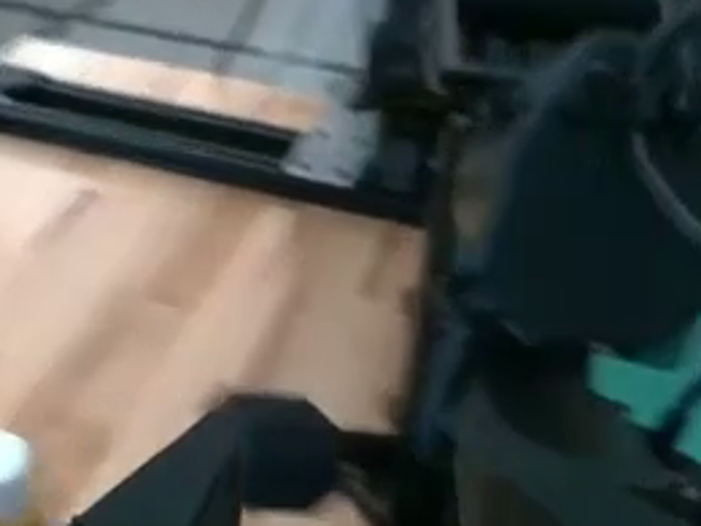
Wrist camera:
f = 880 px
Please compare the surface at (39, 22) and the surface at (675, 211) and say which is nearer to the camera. The surface at (675, 211) is in front.
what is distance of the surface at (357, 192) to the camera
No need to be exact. About 642 mm.
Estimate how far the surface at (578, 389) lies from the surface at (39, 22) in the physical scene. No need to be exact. ~2993 mm
